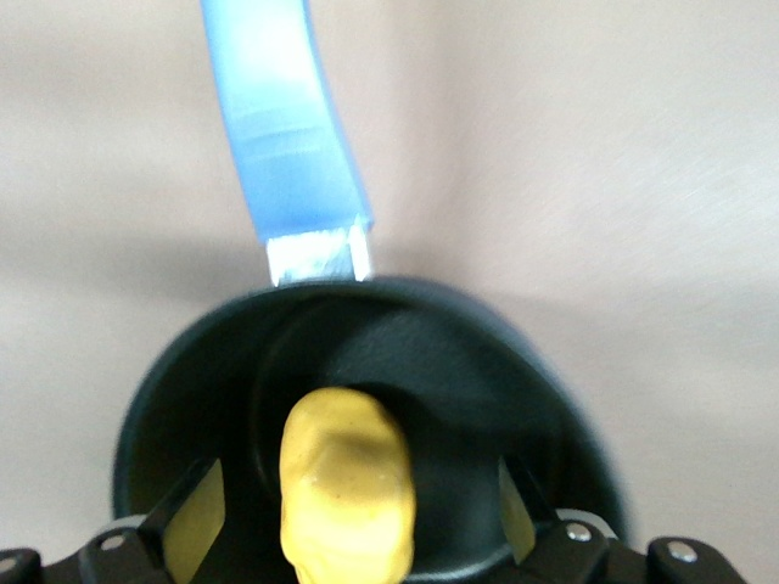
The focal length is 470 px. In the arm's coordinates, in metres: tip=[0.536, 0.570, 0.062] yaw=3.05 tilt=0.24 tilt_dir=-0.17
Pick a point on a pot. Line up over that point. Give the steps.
Pot: at (488, 364)
Going straight down, the gripper lands at: (380, 436)
Gap right in the picture ≈ 0.042 m
Gap up in the picture ≈ 0.022 m
Picture right, in the arm's axes = (cos(yaw), sin(yaw)) = (cos(3.05), sin(3.05)) = (-0.996, 0.091)
Picture up, in the arm's axes = (-sin(yaw), cos(yaw)) = (-0.091, -0.996)
Move = gap right * picture right + gap up * picture up = 0.042 * (-0.996, 0.091) + 0.022 * (-0.091, -0.996) = (-0.044, -0.018) m
Goal = tip + move = (0.536, 0.570) + (-0.044, -0.018) = (0.492, 0.552) m
Distance to move = sqrt((-0.044)^2 + (-0.018)^2) = 0.048 m
Lined up before moving (within 0.02 m)? 0.048 >= 0.02, so no
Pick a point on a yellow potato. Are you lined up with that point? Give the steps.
Yellow potato: at (348, 486)
Going straight down, the gripper lands at: (380, 436)
Gap right in the picture ≈ -0.008 m
Gap up in the picture ≈ -0.014 m
Picture right, in the arm's axes = (cos(yaw), sin(yaw)) = (cos(3.05), sin(3.05)) = (-0.996, 0.091)
Picture up, in the arm's axes = (-sin(yaw), cos(yaw)) = (-0.091, -0.996)
Move = gap right * picture right + gap up * picture up = -0.008 * (-0.996, 0.091) + (-0.014) * (-0.091, -0.996) = (0.009, 0.013) m
Goal = tip + move = (0.536, 0.570) + (0.009, 0.013) = (0.545, 0.583) m
Distance to move = sqrt(0.009^2 + 0.013^2) = 0.016 m
Lined up (within 0.02 m)? 0.016 < 0.02, so yes
